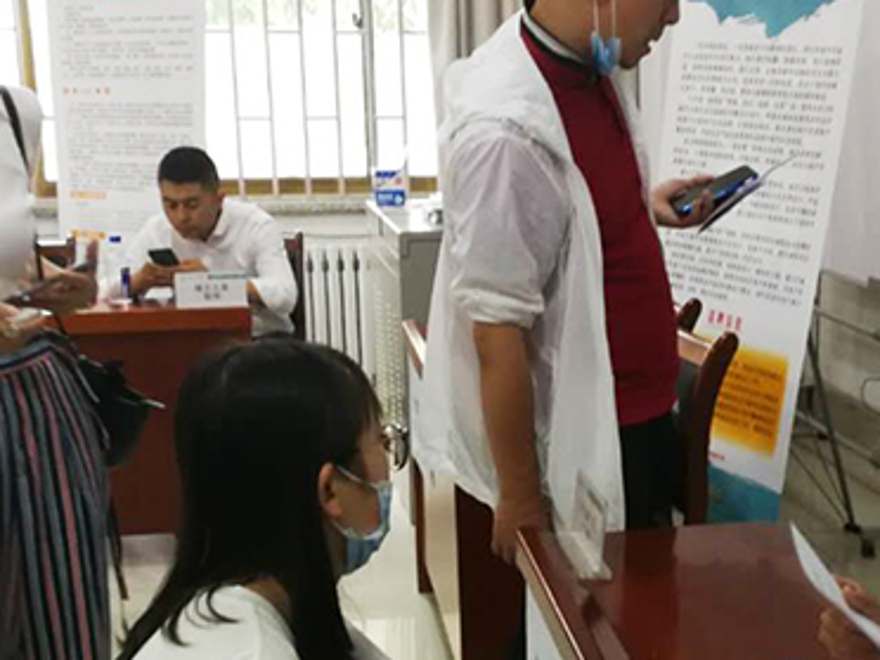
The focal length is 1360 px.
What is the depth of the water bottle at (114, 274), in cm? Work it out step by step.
Opposite edges: (115, 234), (111, 305)
Physical size: about 19.6 cm
Apparent size = sqrt((115 - 111)^2 + (305 - 234)^2) = 71 px
Distance from the camera = focal length * physical size / apparent size = 1360 * 19.6 / 71 = 375.4 cm
